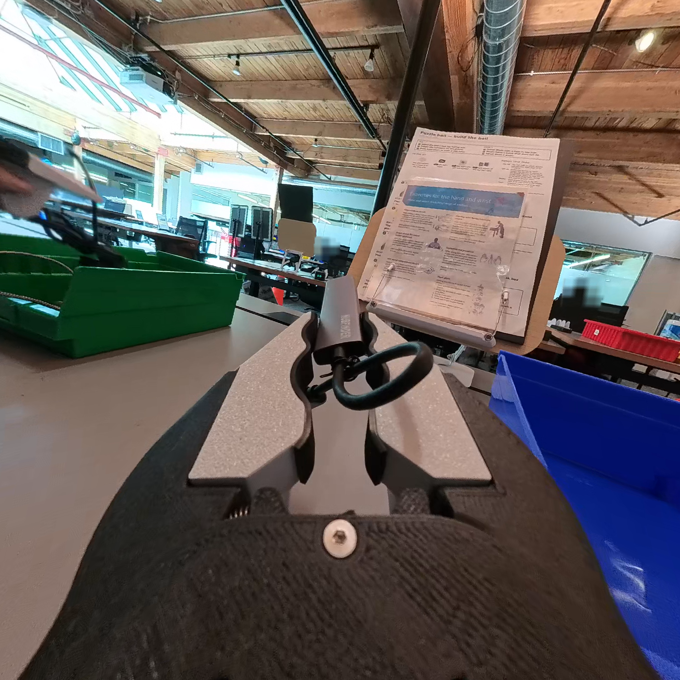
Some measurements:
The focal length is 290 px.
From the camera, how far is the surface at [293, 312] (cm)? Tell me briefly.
The surface at [293, 312] sits 80.2 centimeters from the camera.
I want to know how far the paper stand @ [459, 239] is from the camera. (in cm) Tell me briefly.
The depth of the paper stand @ [459, 239] is 51.5 centimeters.
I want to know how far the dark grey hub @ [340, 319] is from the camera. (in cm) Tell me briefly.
The dark grey hub @ [340, 319] is at a depth of 13.4 centimeters.
